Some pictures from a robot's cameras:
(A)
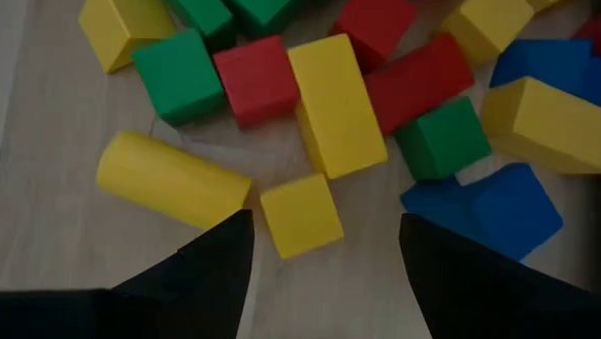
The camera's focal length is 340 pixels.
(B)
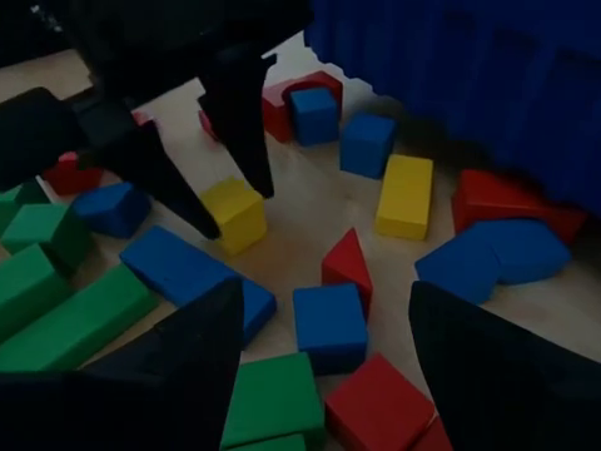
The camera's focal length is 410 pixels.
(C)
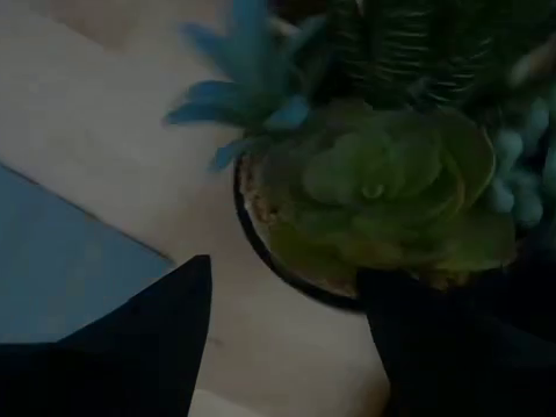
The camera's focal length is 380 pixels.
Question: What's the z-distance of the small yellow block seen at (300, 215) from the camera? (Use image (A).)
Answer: 5.7 inches

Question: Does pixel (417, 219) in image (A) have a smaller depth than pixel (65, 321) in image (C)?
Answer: Yep

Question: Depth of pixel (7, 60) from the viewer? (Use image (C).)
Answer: 6.5 inches

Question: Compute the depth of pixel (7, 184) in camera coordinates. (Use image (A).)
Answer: 6.0 inches

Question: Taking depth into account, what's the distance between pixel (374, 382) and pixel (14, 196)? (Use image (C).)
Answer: 7.8 inches

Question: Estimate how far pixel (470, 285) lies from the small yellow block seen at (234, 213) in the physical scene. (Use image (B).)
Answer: 5.0 inches

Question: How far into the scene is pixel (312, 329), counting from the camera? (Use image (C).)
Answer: 7.4 inches

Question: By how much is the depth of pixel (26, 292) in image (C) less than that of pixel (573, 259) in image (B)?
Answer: 2.4 inches

